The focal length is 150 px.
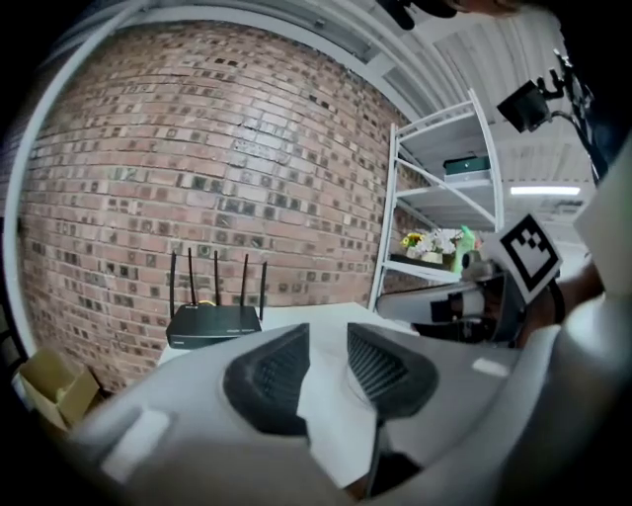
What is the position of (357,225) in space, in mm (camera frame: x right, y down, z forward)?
(201, -136, 771)

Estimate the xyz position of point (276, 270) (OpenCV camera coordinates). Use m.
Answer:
(-0.182, 0.078, 0.592)

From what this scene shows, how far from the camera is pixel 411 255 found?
745 millimetres

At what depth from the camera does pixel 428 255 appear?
0.673 metres

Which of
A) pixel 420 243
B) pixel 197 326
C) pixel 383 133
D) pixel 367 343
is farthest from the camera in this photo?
pixel 383 133

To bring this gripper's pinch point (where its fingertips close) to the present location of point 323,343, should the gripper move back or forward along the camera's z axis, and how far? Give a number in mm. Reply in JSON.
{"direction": "forward", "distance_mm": 302}

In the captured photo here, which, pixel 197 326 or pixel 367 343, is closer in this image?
pixel 367 343

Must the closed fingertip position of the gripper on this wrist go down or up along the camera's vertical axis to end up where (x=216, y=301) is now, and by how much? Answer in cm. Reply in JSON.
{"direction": "down", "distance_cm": 11.7}

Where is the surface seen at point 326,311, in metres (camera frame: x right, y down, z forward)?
(0.028, 0.274, 0.644)

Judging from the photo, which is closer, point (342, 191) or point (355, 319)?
point (355, 319)

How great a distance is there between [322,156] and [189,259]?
0.679 metres

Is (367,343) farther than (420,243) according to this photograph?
No

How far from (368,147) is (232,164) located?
74.3cm

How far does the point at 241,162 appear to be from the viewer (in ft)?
1.563

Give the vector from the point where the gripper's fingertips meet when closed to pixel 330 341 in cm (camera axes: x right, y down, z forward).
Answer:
(2.4, 23.2, 31.6)

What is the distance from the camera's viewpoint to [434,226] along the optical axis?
46.40 inches

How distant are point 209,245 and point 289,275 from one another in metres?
0.335

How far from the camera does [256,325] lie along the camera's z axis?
0.370 metres

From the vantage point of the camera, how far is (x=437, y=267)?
0.582 m

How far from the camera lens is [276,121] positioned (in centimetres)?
50.4

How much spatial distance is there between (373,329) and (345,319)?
562mm

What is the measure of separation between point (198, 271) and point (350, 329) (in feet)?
1.902

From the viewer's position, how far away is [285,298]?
62.5cm

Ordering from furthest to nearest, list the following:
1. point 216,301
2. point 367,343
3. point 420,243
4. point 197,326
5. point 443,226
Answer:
point 443,226
point 420,243
point 216,301
point 197,326
point 367,343

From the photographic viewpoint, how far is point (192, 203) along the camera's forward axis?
414mm

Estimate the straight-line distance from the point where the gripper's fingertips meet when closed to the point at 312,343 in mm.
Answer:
372

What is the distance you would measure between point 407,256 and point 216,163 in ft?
3.291
